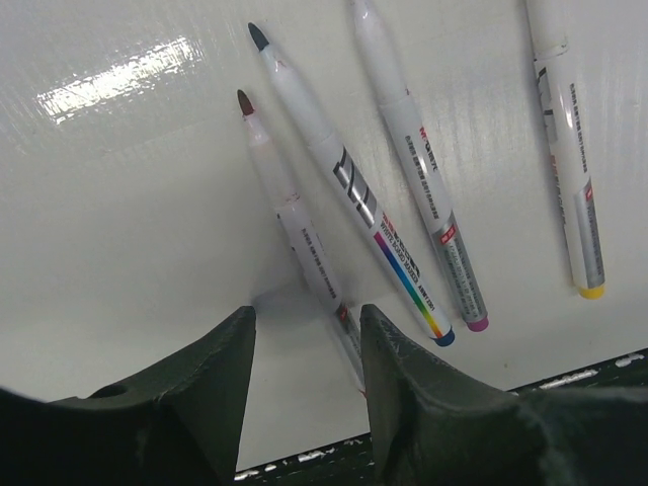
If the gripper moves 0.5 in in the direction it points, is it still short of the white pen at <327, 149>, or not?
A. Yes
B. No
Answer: A
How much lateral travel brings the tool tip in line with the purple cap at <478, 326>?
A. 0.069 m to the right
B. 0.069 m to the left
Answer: A
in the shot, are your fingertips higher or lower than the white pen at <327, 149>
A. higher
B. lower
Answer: B
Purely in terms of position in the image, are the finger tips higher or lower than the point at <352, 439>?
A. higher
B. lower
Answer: A
